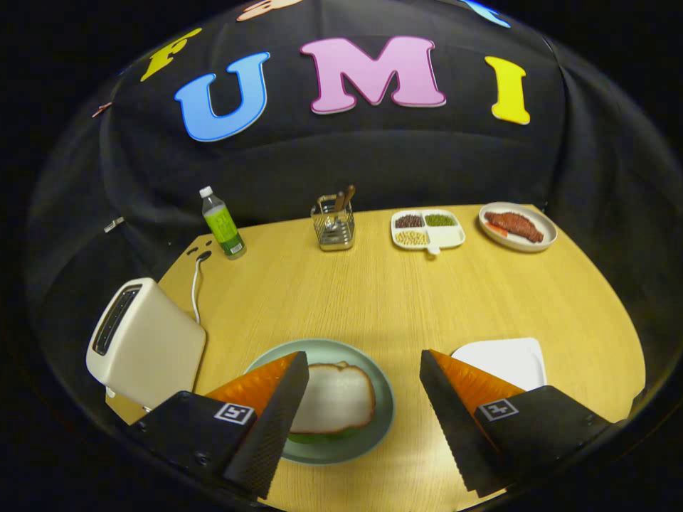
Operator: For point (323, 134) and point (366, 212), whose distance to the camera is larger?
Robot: Point (366, 212).
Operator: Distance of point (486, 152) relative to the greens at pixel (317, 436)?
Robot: ~834 millimetres.
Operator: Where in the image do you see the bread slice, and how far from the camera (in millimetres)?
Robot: (335, 398), 219 millimetres
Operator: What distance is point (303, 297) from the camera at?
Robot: ~405 millimetres.
